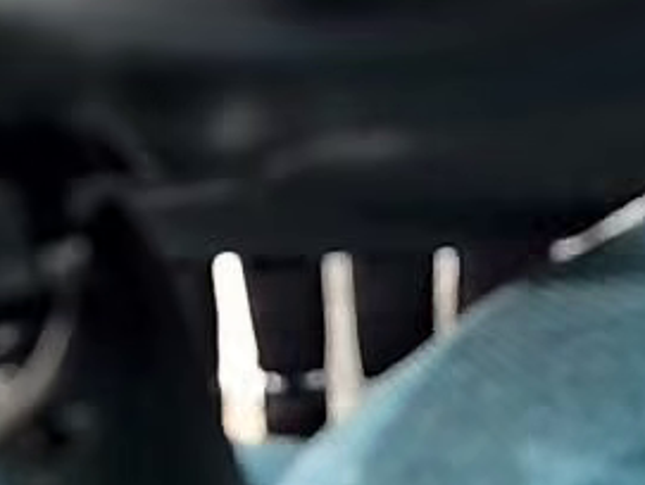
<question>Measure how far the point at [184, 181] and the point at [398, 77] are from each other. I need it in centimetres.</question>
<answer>2</answer>
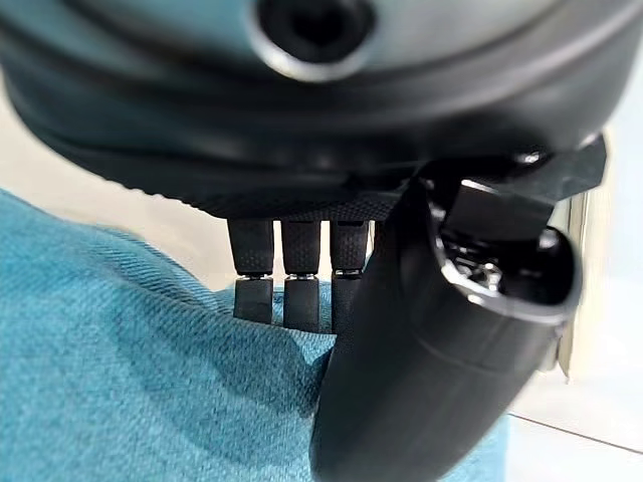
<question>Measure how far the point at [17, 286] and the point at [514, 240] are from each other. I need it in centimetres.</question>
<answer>13</answer>
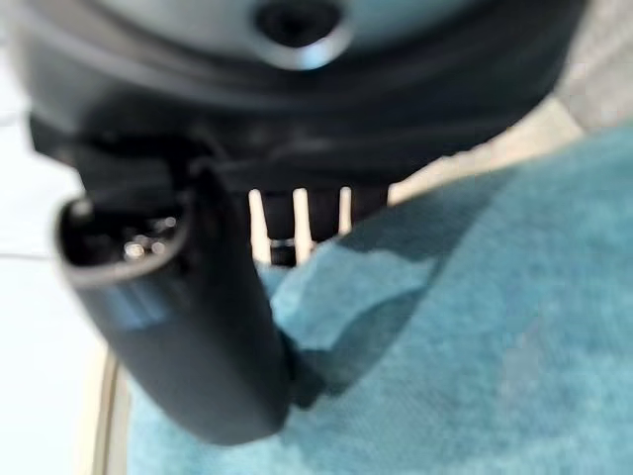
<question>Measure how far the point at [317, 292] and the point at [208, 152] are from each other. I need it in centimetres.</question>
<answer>7</answer>
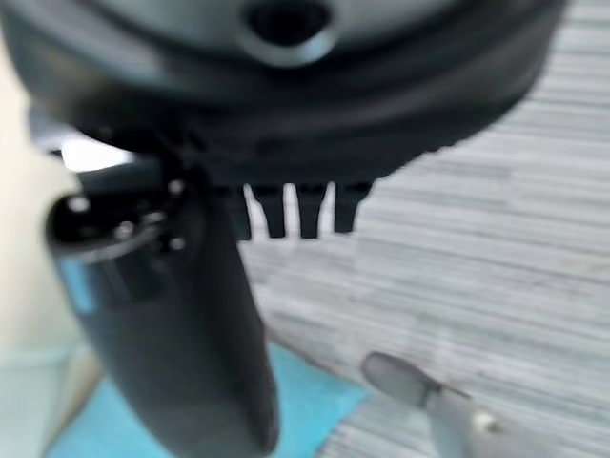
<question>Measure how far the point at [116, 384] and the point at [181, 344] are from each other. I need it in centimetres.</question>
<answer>2</answer>
